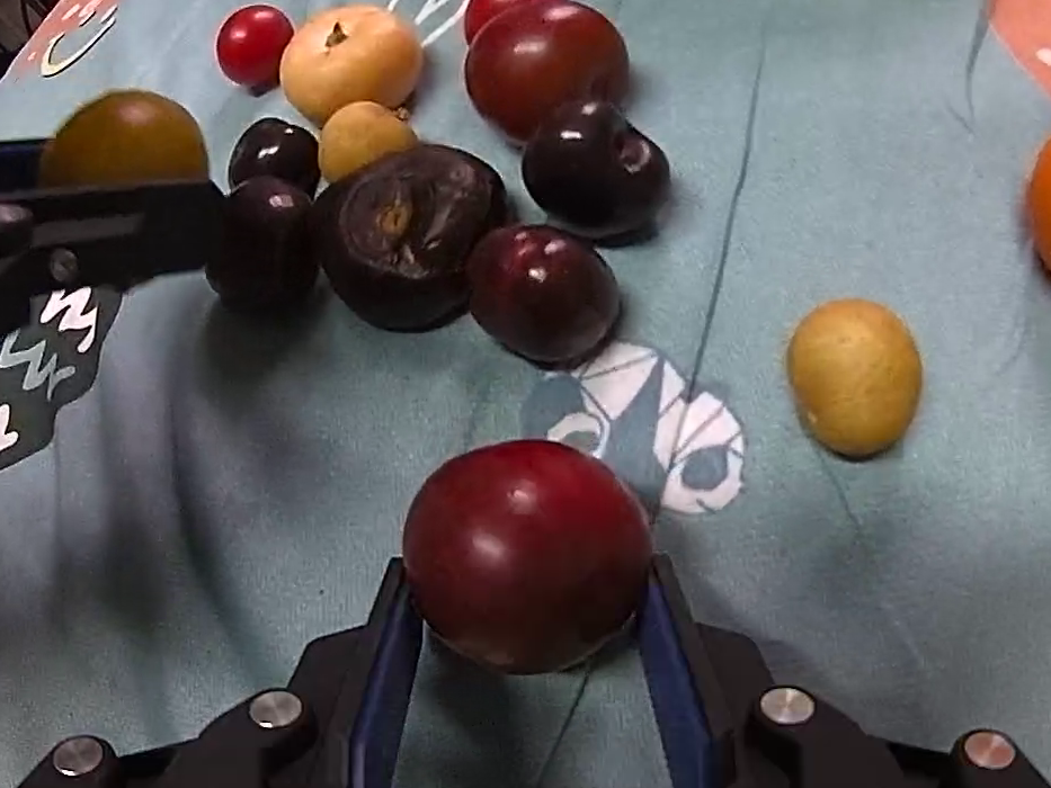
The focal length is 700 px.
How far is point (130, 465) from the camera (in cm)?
17.0
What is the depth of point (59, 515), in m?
0.172
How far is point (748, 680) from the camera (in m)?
0.083
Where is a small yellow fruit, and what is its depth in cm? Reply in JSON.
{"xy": [854, 375], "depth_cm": 10.9}
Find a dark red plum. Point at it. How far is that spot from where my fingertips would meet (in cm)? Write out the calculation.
Where the fingertips would meet: pixel (540, 593), depth ≈ 12.9 cm
Dark red plum: pixel (527, 555), depth ≈ 9.7 cm
Forward = object depth - fingertip depth = 9.7 - 12.9 = -3.2 cm
Right of the fingertips ≈ -0.2 cm
Down from the fingertips ≈ -1.5 cm
Straight-line distance = √(forward² + right² + down²) = √((-3.2)² + (-0.2)² + (-1.5)²) = 3.5 cm
